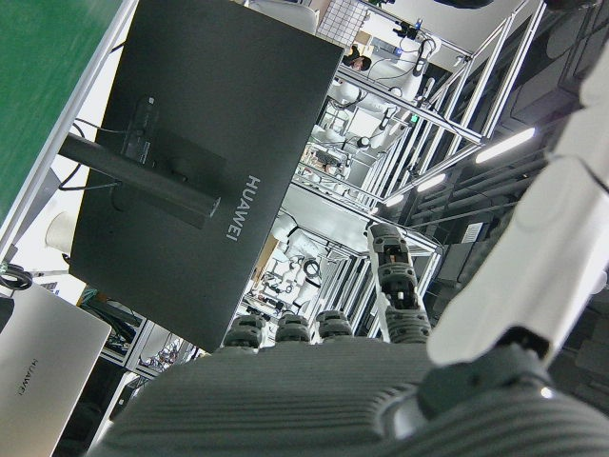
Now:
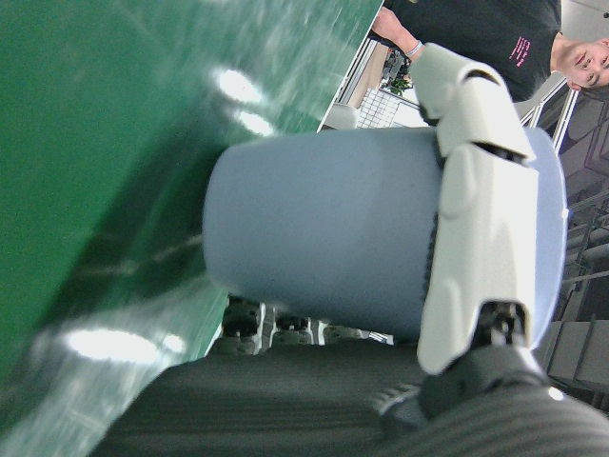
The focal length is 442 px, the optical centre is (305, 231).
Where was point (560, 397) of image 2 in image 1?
on the gripper
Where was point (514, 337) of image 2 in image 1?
on the gripper
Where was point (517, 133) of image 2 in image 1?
out of view
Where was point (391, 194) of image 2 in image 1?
out of view
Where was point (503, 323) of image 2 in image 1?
on the gripper
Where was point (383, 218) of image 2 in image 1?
out of view
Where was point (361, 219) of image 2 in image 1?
out of view
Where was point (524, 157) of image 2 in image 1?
out of view
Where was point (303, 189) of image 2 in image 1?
out of view
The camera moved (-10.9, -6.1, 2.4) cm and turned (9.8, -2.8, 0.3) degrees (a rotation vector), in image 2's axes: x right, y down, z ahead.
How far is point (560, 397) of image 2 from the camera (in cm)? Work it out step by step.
In image 1: it moves with the camera, so can't triangulate
Depth by eye: about 6.6 cm
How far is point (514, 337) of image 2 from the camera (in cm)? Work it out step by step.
In image 1: it moves with the camera, so can't triangulate
Depth by eye: about 7.7 cm
